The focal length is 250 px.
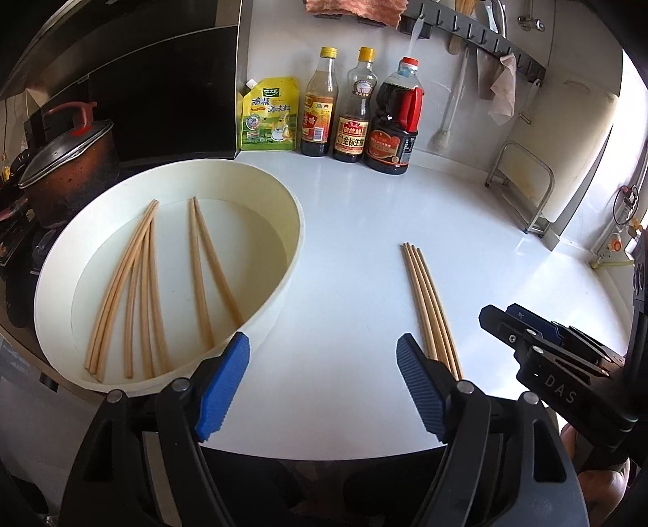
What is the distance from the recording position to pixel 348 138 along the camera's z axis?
0.45 metres

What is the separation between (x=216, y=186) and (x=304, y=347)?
0.756ft

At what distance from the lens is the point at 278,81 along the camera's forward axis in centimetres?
41.7

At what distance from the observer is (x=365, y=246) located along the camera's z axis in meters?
0.32

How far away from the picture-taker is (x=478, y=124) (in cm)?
45.7

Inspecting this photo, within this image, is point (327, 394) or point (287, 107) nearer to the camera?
point (327, 394)

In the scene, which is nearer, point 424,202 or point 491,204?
point 424,202

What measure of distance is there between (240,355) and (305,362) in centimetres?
11.2

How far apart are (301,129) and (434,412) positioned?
56.5 centimetres

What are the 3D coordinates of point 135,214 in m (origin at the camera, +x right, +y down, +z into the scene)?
(-0.259, -0.079, 0.263)

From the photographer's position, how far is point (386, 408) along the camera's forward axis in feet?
0.60

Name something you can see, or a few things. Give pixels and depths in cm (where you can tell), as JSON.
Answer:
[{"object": "round white basin", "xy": [285, 278], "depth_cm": 15.7}, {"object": "lidded pot", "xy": [65, 162]}, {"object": "yellow-green pouch", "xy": [269, 116], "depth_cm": 45.6}]

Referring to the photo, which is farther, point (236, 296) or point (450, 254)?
point (450, 254)

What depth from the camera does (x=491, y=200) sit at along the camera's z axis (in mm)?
508

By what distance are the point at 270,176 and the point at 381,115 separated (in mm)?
319

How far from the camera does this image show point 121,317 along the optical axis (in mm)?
172

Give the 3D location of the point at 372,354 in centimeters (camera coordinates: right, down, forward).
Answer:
(4.5, 7.6, 21.6)

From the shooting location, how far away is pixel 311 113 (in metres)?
0.42
